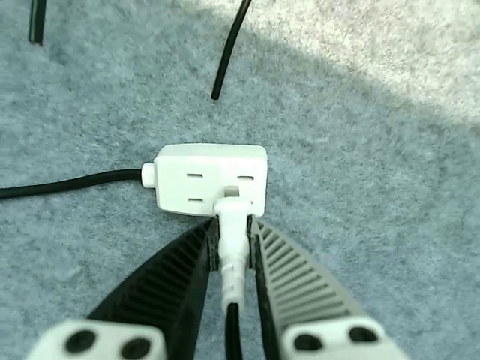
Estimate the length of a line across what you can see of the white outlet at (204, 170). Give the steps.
Physical size ≈ 3.2 cm
Opposite edges: (204, 215), (205, 144)
Size in pixels = √((205 − 204)² + (215 − 144)²) = 71 px
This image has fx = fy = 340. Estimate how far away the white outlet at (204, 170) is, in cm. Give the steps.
Depth = focal length × physical size ÷ size in pixels = 340 × 3.2 ÷ 71 = 15.3 cm
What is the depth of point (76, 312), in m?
0.192
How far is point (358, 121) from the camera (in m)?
0.169
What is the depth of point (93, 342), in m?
0.072
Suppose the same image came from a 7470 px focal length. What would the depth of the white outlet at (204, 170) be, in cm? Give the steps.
Depth = focal length × physical size ÷ size in pixels = 7470 × 3.2 ÷ 71 = 336.7 cm
